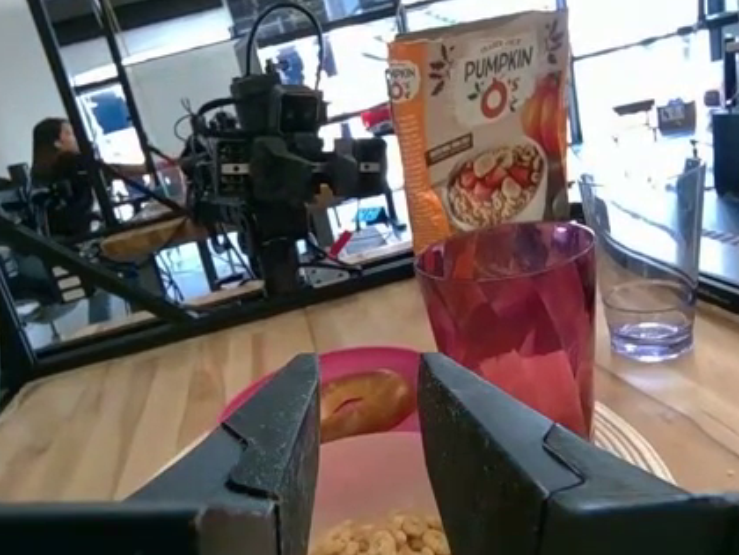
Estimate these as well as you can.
**Question:** Give me the range from the camera to the spot at pixel (600, 129). Tell me briefly.
**Answer:** The camera is separated from the spot at pixel (600, 129) by 468.1 centimeters.

**Question:** How much distance separates the camera from the spot at pixel (113, 344)? Tell me briefly.
**Answer:** The z-distance from the camera to the spot at pixel (113, 344) is 72.8 centimeters.

**Question:** How far back from the lens is the spot at pixel (83, 247)? Tell me briefly.
**Answer:** The estimated depth of the spot at pixel (83, 247) from the camera is 179.8 centimeters.

**Question:** What's the camera's distance to the spot at pixel (384, 518)? Tell me briefly.
**Answer:** The spot at pixel (384, 518) sits 31.8 centimeters from the camera.

